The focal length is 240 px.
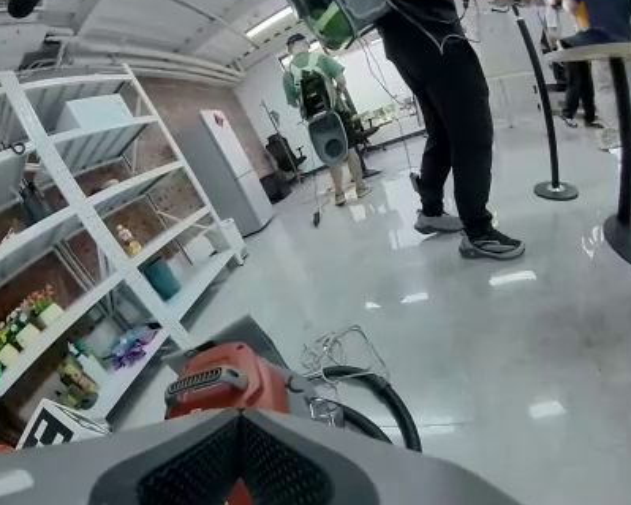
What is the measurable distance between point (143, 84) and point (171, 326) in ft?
10.162

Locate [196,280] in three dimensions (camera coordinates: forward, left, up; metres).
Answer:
(1.644, 0.880, -0.195)

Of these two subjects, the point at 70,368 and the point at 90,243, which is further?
the point at 90,243

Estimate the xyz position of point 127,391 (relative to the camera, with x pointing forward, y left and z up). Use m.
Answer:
(0.936, 1.044, -0.779)

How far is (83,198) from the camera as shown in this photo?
85.6 centimetres

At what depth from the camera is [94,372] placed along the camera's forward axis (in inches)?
29.26

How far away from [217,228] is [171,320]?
962mm

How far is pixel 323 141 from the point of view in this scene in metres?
2.110

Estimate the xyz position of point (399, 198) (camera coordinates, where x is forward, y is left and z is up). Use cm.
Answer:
(204.8, -69.1, 44.5)

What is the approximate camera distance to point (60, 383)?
782 mm

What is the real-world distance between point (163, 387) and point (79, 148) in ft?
5.191

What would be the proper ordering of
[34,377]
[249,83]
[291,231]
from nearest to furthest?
[34,377] → [291,231] → [249,83]

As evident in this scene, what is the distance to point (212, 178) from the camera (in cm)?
255.0

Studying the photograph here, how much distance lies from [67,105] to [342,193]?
246.7 cm

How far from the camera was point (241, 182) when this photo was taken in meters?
2.591

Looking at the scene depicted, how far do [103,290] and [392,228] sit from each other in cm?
170.3

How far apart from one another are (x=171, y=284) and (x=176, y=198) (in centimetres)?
128.3

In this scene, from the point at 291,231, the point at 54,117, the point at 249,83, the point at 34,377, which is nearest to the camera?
the point at 34,377

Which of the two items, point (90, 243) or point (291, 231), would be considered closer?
point (90, 243)

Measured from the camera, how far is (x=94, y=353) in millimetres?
950

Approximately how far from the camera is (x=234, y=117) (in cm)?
430.6

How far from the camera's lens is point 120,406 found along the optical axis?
837 millimetres
